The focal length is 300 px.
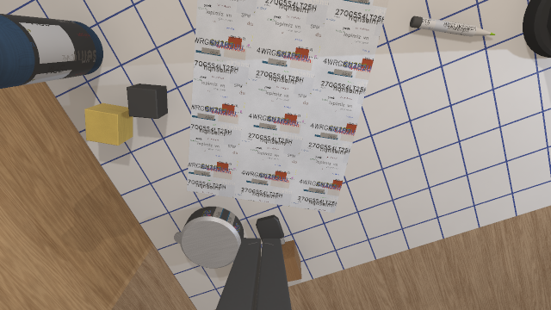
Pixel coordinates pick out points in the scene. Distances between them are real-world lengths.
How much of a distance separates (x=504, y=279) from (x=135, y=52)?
2.031 metres

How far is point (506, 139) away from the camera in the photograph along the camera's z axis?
0.385 meters

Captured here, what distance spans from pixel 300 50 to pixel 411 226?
0.950 ft

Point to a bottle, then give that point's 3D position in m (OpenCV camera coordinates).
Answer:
(46, 50), at (-0.208, -0.095, 0.276)

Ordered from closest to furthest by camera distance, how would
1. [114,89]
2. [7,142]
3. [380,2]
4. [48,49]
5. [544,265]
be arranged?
[48,49]
[380,2]
[114,89]
[7,142]
[544,265]

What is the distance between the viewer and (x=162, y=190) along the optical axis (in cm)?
42.6

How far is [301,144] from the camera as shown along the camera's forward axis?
395 millimetres

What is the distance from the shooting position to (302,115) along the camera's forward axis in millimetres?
382

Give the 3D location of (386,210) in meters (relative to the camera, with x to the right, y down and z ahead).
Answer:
(0.155, 0.078, 0.426)

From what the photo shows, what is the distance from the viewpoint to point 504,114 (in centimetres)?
37.4

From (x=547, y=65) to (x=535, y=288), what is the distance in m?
1.868

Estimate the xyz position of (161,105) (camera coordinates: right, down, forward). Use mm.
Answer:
(-136, -59, 363)

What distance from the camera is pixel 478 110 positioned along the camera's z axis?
37.3 cm

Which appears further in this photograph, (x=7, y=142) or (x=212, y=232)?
(x=7, y=142)

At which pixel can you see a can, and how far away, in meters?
(212, 237), 0.408 meters

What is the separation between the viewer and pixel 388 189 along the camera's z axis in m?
0.414

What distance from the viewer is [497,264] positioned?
1.588m

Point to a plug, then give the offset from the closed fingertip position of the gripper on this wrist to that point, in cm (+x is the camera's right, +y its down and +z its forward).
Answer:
(269, 228), offset (-0.3, 6.9, 31.8)

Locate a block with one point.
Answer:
[147, 101]

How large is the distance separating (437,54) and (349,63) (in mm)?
102

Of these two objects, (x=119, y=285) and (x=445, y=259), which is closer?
(x=119, y=285)

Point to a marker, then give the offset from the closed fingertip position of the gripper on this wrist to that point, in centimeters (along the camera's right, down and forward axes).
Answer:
(448, 27), offset (19.3, -17.4, 21.9)
